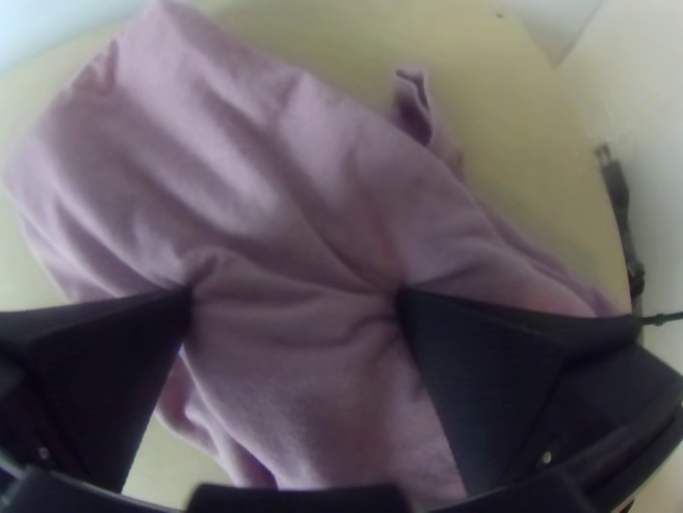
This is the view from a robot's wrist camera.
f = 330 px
(1) Estimate the true distance between the creased cloth seen at column 251, row 172 and the surface at column 129, row 447.
[A] 19 cm
[B] 9 cm
Solution: [B]
(2) Looking at this photo, is the creased cloth seen at column 251, row 172 or the surface at column 138, row 332 farther from where the picture was taken?
[A] the creased cloth seen at column 251, row 172
[B] the surface at column 138, row 332
Solution: [A]
(3) Let me know whether the surface at column 223, row 250 is farther from the camera than 6 cm.
[A] Yes
[B] No
Solution: [A]
(4) What's the depth to the surface at column 129, row 447?
[A] 17 cm
[B] 6 cm
[C] 29 cm
[D] 10 cm
Solution: [B]
(5) Straight-line distance, the surface at column 223, row 250 to the surface at column 167, row 251?
[A] 2 cm
[B] 3 cm
Solution: [A]
(6) Find the distance between the surface at column 167, row 251 and the camera.
[A] 9 cm
[B] 5 cm
Solution: [A]
